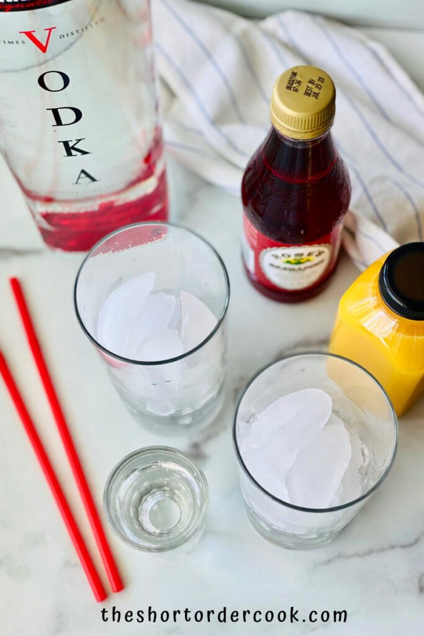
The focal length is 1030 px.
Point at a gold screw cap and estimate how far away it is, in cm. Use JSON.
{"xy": [303, 102], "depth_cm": 47.9}
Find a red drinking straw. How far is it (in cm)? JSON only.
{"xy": [66, 441], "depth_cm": 57.4}
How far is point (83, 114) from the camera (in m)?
0.527
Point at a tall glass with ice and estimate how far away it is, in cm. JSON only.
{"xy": [158, 322], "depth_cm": 54.0}
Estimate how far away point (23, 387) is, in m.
0.594
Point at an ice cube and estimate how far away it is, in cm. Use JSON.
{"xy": [288, 427], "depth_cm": 52.5}
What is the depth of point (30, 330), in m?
0.603
